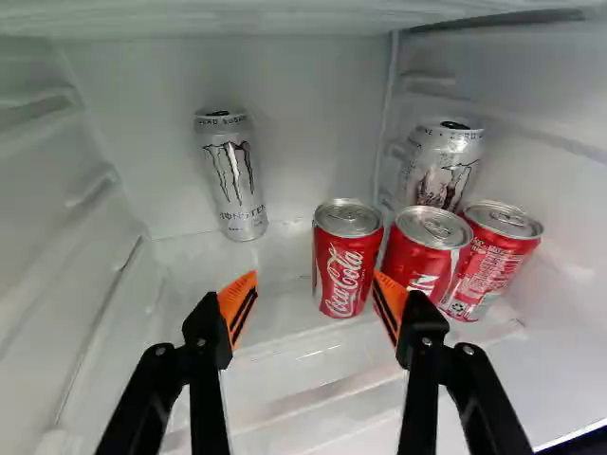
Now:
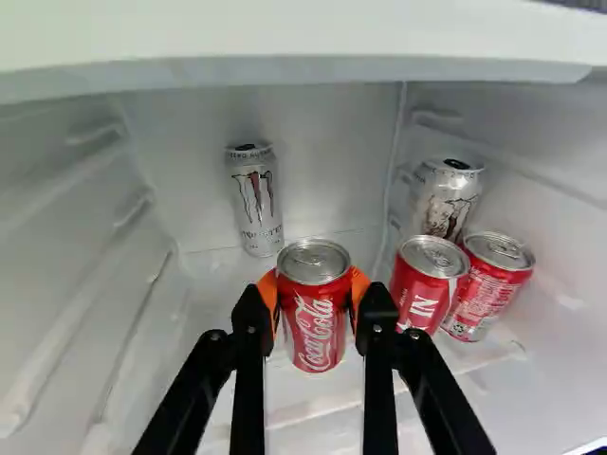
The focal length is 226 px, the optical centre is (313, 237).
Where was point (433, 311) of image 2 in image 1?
[432, 288]
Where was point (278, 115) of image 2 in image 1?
[255, 78]
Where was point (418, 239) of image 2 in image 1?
[415, 210]
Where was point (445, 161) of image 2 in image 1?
[442, 123]
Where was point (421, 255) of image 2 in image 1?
[418, 226]
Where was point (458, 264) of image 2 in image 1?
[460, 235]
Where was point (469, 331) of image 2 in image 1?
[469, 310]
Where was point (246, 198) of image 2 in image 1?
[221, 173]
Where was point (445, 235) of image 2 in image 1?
[442, 206]
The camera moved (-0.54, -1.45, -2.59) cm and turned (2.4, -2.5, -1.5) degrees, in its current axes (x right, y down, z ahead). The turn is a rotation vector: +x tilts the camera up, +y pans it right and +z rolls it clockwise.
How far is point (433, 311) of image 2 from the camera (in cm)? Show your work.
Match in image 1: (432, 288)
Lens distortion: small
With the camera's turn undone = (432, 288) rotated by (-2.4, 2.5, 1.5) degrees = (445, 303)
Shift in x = 445 − 433 = 12 px
Pixels from centre = 445 − 313 = 132 px
Depth = (focal length × move right − pixels from centre × move ahead) / shift = (226 × (-0.54) − 132 × (-2.59)) / 12 = (-122.04 − (-341.88)) / 12 = 219.84 / 12 = 18.3 cm
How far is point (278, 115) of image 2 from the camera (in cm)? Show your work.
Match in image 1: (255, 78)
Lens distortion: small
With the camera's turn undone = (255, 78) rotated by (-2.4, 2.5, 1.5) degrees = (271, 92)
Shift in y = 92 − 115 = -23 px
Pixels from centre = 92 − 237 = -145 px
Depth = (focal length × move down − pixels from centre × move ahead) / shift = (226 × (-1.45) − (-145) × (-2.59)) / (-23) = (-327.7 − 375.55) / (-23) = -703.25 / (-23) = 30.6 cm
